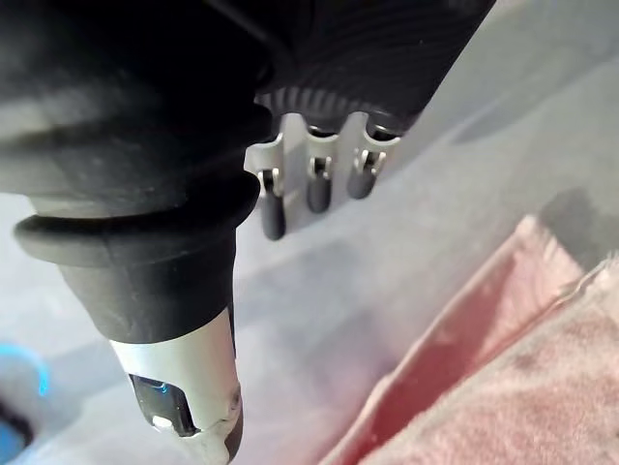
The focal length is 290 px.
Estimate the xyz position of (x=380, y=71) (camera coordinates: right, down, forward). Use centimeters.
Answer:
(1.9, -4.2, 7.1)

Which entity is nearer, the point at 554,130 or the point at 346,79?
the point at 346,79

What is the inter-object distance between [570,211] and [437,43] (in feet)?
0.87

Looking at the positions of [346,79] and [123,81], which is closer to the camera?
[123,81]

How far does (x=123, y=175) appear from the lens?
0.145 ft

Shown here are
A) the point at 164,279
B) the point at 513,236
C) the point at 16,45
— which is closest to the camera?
the point at 16,45

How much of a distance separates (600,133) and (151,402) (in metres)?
0.36

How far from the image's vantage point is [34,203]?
0.05 metres

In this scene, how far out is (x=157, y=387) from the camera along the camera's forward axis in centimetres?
6.4

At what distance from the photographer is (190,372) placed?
0.06 m

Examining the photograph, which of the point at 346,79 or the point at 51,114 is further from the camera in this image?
the point at 346,79

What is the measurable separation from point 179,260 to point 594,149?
342mm

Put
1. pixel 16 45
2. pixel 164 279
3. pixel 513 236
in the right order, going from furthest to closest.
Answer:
pixel 513 236 → pixel 164 279 → pixel 16 45

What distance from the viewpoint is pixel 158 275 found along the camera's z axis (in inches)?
2.10

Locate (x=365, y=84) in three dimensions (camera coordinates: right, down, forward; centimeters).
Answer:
(1.6, -4.1, 7.6)

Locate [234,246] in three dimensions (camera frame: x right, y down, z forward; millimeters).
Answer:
(-16, 1, 68)

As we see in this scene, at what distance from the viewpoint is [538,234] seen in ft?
0.77

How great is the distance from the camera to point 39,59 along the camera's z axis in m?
0.03

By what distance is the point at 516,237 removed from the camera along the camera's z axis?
0.752ft

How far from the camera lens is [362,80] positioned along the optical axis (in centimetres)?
7.4

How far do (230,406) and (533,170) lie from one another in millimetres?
267

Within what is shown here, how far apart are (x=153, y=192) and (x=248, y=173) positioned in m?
0.02

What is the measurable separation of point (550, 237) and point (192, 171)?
0.965ft
